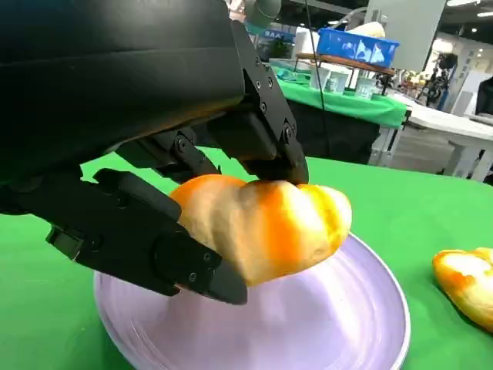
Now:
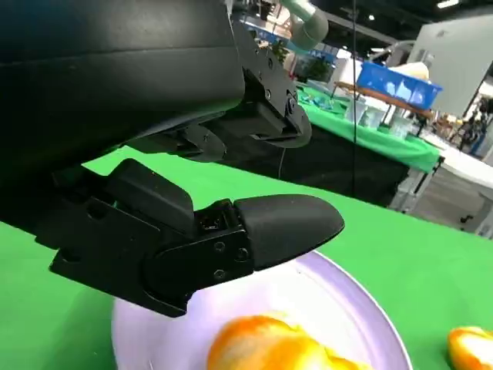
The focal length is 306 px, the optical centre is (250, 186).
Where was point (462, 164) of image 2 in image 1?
[429, 116]
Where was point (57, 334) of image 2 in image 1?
[40, 316]
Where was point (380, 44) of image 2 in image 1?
[336, 16]
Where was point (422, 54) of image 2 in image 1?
[376, 15]
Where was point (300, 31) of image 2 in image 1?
[252, 8]
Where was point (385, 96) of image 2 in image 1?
[346, 60]
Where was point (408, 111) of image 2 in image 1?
[371, 73]
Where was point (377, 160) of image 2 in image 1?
[348, 124]
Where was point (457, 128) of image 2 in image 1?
[422, 87]
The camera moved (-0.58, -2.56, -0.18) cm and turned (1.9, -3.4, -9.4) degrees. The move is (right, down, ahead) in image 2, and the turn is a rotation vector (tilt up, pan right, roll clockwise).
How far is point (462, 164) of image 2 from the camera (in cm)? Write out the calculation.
Same point in image 1: (429, 116)
Lens distortion: small
Corrected for the turn = (429, 116) rotated by (-1.9, 3.4, 9.4) degrees = (462, 157)
Parallax in y = 157 - 164 = -7 px, too small to triangulate
Depth ~ 107.8 cm
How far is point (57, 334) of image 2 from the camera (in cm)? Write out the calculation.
Same point in image 1: (40, 316)
Lens distortion: small
Corrected for the turn = (40, 316) rotated by (-1.9, 3.4, 9.4) degrees = (45, 289)
Parallax in y = 289 - 334 = -45 px
Pixels from centre = 289 - 186 = 103 px
Depth = (focal length * move down - pixels from centre * move ahead) / parallax = (306 * (-2.56) - 103 * (-0.18)) / (-45) = (-783.36 - (-18.54)) / (-45) = -764.82 / (-45) = 17.0 cm
